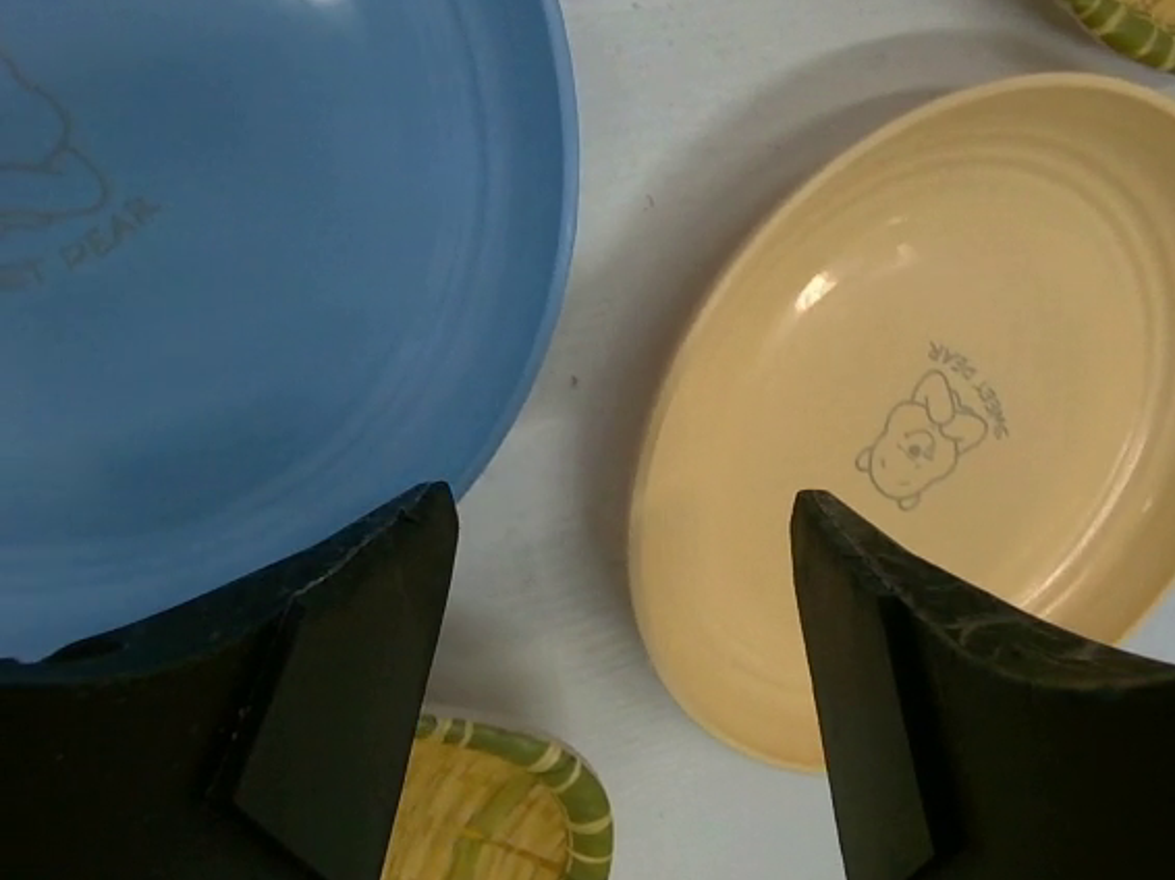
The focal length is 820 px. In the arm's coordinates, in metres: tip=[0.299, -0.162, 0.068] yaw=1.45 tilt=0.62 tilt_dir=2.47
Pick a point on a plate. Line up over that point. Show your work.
Plate: at (993, 335)
Going straight down, the gripper lands at: (551, 411)
Offset right in the picture ≈ 0.128 m
Offset up in the picture ≈ 0.008 m
Picture right, in the arm's axes = (cos(yaw), sin(yaw)) = (cos(1.45), sin(1.45)) = (0.121, 0.993)
Picture up, in the arm's axes = (-sin(yaw), cos(yaw)) = (-0.993, 0.121)
Move = offset right · picture right + offset up · picture up = 0.128 · (0.121, 0.993) + 0.008 · (-0.993, 0.121) = (0.008, 0.128) m
Goal = tip + move = (0.299, -0.162) + (0.008, 0.128) = (0.307, -0.034) m
Length of the move = √(0.008² + 0.128²) = 0.128 m
Lined up already (within 0.02 m)? 0.128 ≥ 0.02, so no
